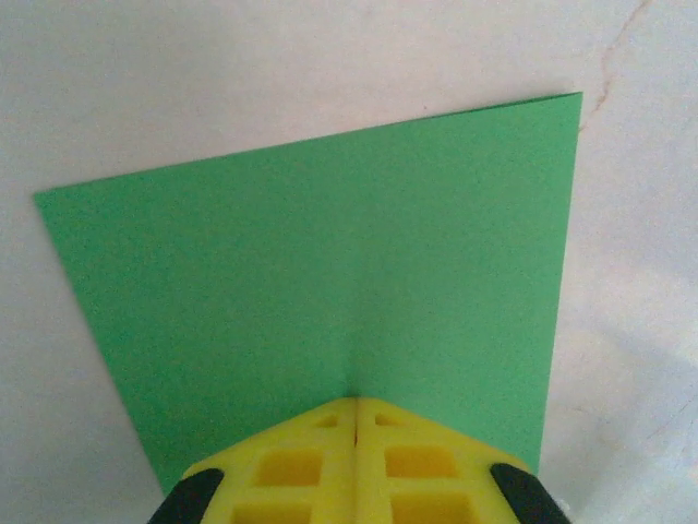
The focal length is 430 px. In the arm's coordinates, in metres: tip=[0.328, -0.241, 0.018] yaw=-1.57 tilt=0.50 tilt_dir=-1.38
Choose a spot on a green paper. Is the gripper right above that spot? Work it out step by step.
Green paper: pixel (257, 286)
Going straight down, the gripper lands at: (354, 417)
Offset right in the picture ~ -0.019 m
Offset up in the picture ~ 0.036 m
Picture right, in the arm's axes = (cos(yaw), sin(yaw)) = (cos(-1.57), sin(-1.57)) = (0.001, -1.000)
Picture up, in the arm's axes = (-sin(yaw), cos(yaw)) = (1.000, 0.001)
Move = offset right * picture right + offset up * picture up = -0.019 * (0.001, -1.000) + 0.036 * (1.000, 0.001) = (0.036, 0.019) m
Target = tip + move = (0.328, -0.241) + (0.036, 0.019) = (0.364, -0.222) m
Length of the move = sqrt(0.036**2 + 0.019**2) = 0.041 m
Lined up (within 0.02 m)? 0.041 >= 0.02, so no
